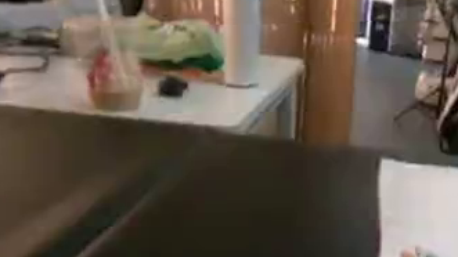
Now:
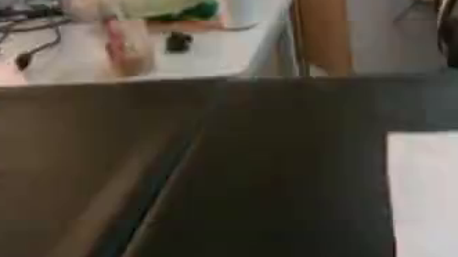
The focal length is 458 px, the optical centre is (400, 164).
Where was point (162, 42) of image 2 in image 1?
[154, 84]
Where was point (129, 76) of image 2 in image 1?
[108, 110]
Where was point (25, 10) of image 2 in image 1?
[21, 38]
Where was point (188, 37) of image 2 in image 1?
[184, 84]
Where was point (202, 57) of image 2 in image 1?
[194, 105]
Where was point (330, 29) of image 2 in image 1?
[332, 114]
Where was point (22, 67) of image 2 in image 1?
out of view
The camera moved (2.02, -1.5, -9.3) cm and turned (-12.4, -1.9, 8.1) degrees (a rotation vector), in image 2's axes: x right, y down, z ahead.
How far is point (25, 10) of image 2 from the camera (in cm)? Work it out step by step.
Match in image 1: (21, 38)
Lens distortion: small
Without the rotation = (21, 38) rotated by (12.4, 1.9, -8.1) degrees = (-2, -13)
Parallax in x = -2 - 25 = -27 px
Pixels from centre = -2 - 400 = -402 px
Depth = (focal length * move right - pixels from centre * move ahead) / parallax = (458 * 2.02 - (-402) * (-9.3)) / (-27) = (925.16 - 3738.6) / (-27) = -2813.44 / (-27) = 104.2 cm
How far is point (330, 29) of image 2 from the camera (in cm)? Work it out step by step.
Match in image 1: (332, 114)
Lens distortion: small
Without the rotation = (332, 114) rotated by (12.4, 1.9, -8.1) degrees = (331, 20)
Parallax in y = 20 - 29 = -9 px, too small to triangulate
Estimated depth ≈ 238.6 cm
